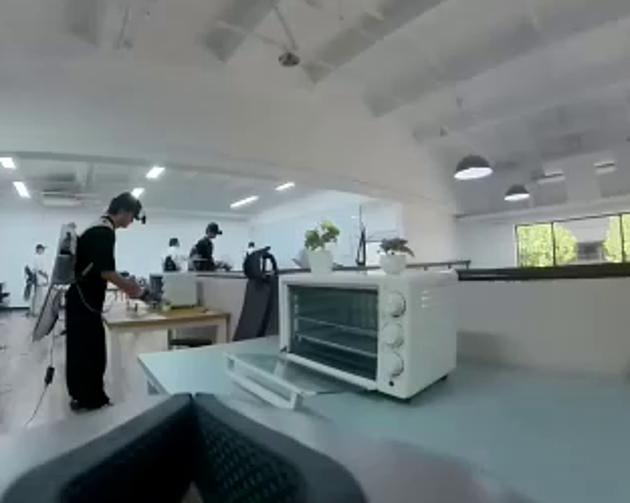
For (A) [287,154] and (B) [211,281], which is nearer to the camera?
(B) [211,281]

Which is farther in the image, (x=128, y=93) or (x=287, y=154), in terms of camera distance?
(x=287, y=154)

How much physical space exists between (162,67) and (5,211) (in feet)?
13.561

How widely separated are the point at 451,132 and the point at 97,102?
474.2 centimetres

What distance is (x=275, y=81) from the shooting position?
374.4 cm

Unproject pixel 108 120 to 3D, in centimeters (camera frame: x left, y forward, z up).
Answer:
(194.3, 237.7, 134.9)

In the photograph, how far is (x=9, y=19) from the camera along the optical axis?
1.416 meters

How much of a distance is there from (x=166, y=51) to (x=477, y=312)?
141.90 inches

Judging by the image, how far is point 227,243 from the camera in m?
4.676

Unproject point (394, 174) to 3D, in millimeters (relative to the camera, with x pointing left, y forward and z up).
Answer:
(-1300, 5035, 1201)

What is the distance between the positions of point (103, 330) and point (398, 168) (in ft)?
15.680

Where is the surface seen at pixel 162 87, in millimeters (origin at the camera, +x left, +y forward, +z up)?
(1523, 2760, 1812)

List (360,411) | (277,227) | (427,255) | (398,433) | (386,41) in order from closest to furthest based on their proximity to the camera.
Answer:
(398,433) → (360,411) → (386,41) → (277,227) → (427,255)

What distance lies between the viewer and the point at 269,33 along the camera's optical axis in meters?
2.804

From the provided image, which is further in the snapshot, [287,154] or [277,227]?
[277,227]

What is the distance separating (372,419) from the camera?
574 mm

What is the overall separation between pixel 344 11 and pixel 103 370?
396.6cm

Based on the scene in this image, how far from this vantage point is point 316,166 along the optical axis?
13.419 feet

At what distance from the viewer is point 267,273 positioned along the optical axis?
4.534ft

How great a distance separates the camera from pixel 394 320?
0.638m

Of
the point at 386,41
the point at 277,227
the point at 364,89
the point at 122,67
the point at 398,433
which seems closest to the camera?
the point at 398,433

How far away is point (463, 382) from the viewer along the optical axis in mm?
742

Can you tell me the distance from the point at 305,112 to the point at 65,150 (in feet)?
10.004
